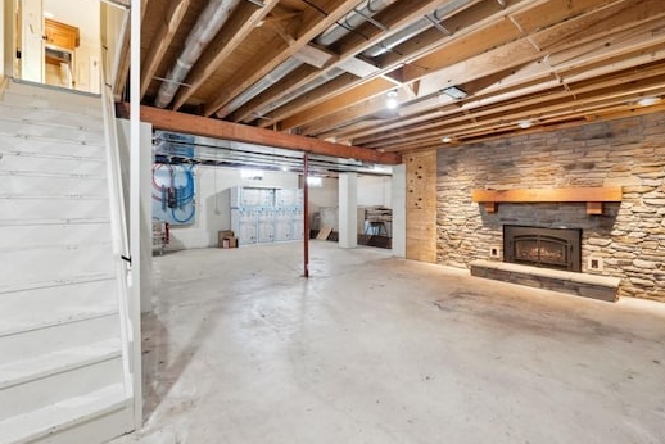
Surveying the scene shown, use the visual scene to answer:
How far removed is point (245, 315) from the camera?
11.1ft

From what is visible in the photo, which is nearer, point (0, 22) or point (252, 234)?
point (0, 22)

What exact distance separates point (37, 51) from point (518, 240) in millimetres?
7875

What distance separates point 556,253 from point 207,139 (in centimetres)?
559

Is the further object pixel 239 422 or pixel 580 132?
pixel 580 132

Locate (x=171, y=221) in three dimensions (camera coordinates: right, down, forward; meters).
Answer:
(-4.17, -0.05, 7.99)

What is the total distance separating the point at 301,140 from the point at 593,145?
4.16 meters

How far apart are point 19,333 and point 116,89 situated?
8.88 feet

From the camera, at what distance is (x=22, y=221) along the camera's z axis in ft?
6.16

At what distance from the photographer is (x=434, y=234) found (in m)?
6.11

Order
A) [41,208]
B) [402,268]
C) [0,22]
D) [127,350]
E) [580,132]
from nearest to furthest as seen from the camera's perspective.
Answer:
[127,350] < [41,208] < [0,22] < [580,132] < [402,268]

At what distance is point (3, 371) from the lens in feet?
4.58

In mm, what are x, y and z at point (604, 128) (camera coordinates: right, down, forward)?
(3666, -1268, 4031)

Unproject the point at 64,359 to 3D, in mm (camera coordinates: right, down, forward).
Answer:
(-1270, 649, 1508)

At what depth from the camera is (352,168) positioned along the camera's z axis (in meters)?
8.25

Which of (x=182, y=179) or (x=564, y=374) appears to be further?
(x=182, y=179)

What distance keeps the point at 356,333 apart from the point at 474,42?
104 inches

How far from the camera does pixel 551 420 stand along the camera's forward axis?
1.74 m

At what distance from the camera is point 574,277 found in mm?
4116

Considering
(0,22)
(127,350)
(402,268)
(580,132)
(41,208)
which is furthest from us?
(402,268)

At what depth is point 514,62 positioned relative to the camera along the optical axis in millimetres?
2341

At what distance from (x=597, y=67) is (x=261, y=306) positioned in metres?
4.00

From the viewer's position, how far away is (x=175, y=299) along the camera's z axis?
390 centimetres
